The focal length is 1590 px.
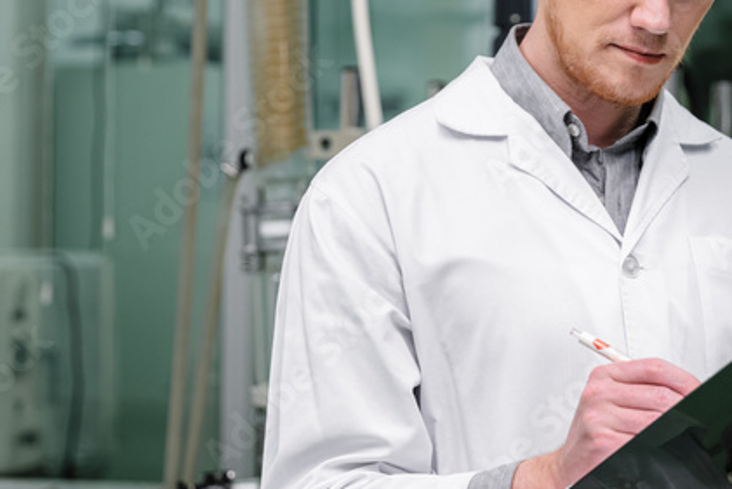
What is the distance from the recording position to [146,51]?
3.18m

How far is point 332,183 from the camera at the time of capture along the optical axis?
4.61ft

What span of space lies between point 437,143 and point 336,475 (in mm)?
315

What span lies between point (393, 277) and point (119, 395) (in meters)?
1.96

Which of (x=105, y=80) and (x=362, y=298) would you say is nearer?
(x=362, y=298)

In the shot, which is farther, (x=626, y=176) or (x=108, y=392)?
(x=108, y=392)

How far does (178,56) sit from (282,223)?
93cm

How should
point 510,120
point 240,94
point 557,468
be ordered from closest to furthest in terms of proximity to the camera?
point 557,468 → point 510,120 → point 240,94

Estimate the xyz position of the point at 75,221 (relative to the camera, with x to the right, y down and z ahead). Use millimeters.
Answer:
(-587, -47, 3224)

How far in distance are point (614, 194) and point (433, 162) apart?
174 millimetres

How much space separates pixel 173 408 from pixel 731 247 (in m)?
1.42

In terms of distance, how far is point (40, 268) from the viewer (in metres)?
3.25

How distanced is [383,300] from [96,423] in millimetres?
2004

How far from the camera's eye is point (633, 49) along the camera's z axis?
133cm

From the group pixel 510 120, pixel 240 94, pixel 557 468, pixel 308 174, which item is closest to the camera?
pixel 557 468

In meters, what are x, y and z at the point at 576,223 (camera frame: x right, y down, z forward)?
(0.19, -0.02, 1.40)

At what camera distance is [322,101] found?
313cm

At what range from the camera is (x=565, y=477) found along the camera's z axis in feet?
3.89

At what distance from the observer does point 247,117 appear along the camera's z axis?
10.0ft

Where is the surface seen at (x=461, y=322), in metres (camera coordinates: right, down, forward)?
(0.08, 0.07, 1.36)

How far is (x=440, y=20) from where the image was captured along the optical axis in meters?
3.06

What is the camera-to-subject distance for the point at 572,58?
4.50ft

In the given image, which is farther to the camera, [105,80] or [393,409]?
[105,80]
